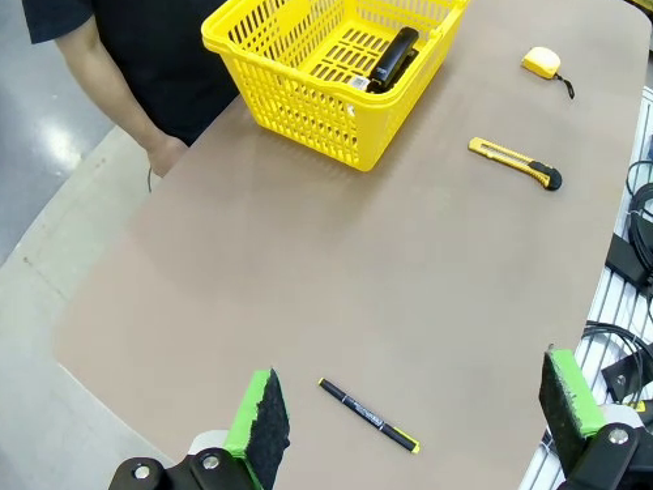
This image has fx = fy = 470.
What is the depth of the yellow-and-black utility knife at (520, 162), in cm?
68.4
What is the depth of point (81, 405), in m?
1.237
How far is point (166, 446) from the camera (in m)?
0.459
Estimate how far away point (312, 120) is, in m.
0.564
